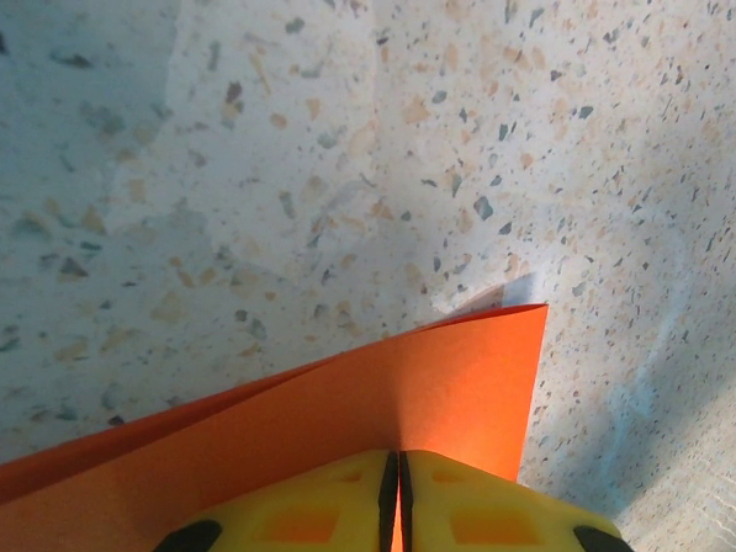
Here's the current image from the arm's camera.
left shift needed to align gripper with the orange sheet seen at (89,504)?
Yep.
